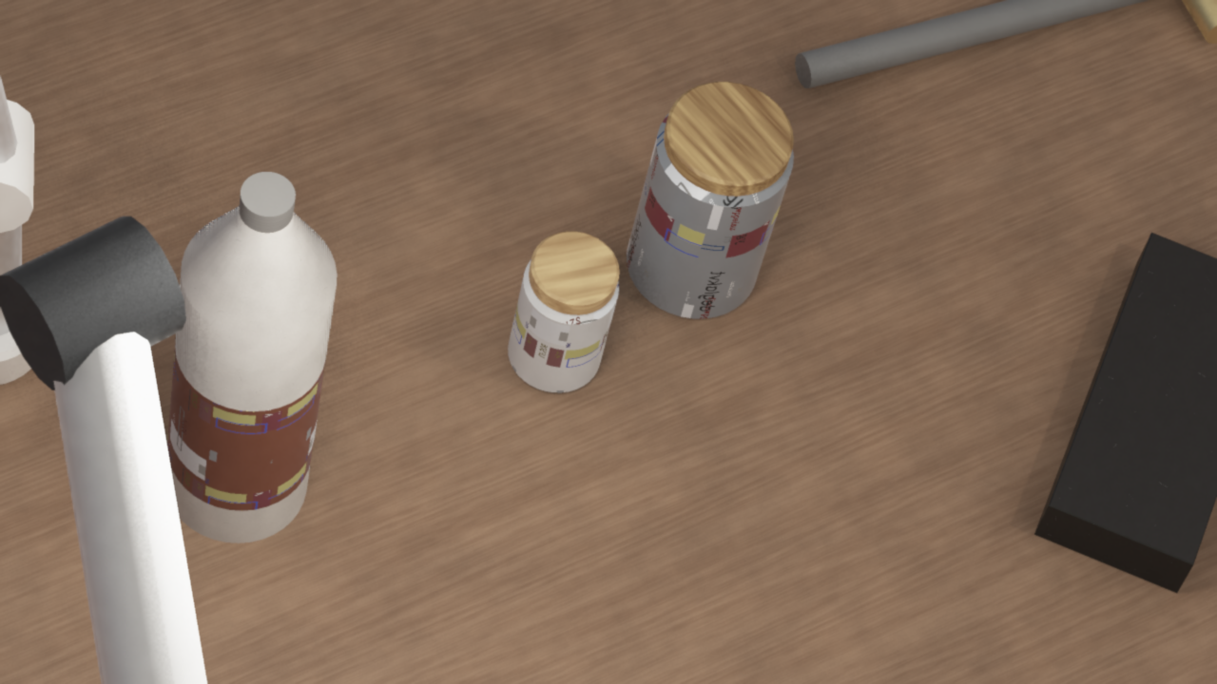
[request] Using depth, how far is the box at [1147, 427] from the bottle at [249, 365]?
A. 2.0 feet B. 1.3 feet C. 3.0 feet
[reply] A
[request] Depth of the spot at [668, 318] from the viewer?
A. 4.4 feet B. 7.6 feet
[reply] B
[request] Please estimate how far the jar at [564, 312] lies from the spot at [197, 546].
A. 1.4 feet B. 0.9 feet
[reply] B
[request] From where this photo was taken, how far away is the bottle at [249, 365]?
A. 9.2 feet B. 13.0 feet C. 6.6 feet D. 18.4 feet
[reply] C
